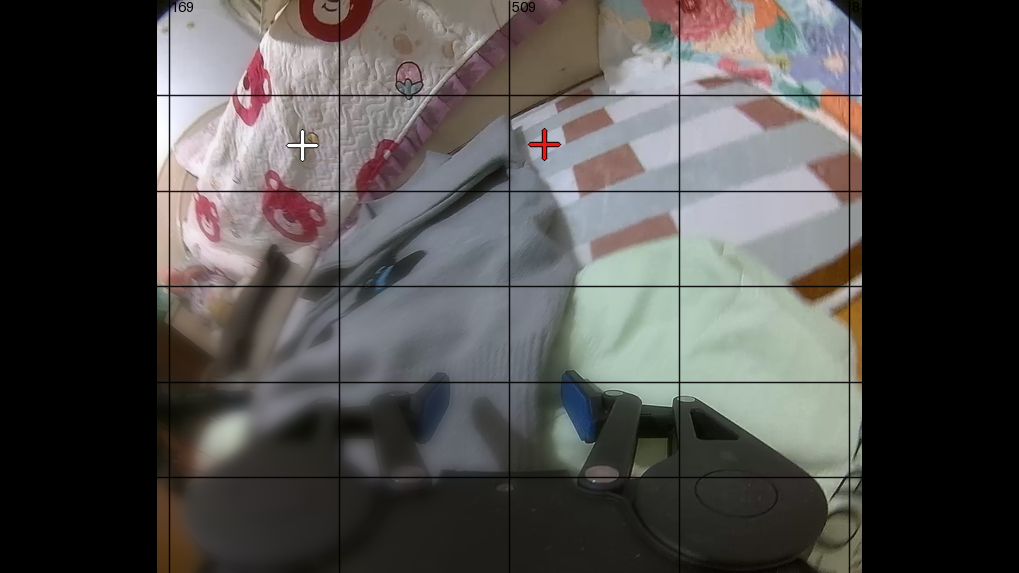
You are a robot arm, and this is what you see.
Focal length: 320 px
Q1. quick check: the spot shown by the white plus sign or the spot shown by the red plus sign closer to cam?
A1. The spot shown by the red plus sign

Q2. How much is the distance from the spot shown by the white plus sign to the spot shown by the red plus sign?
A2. 59.8 cm

